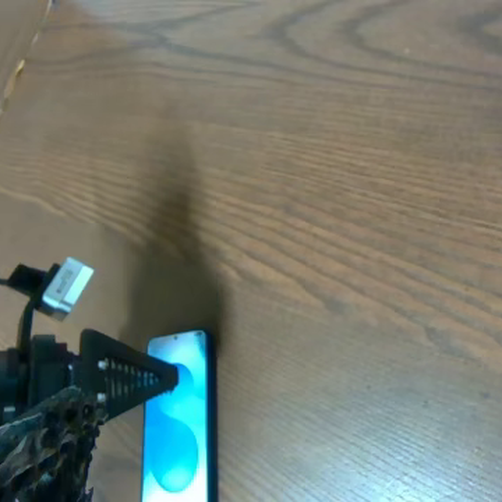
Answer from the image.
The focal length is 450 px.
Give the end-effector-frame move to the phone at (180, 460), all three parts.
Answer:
9.9 cm left, 23.8 cm down, 18.9 cm forward
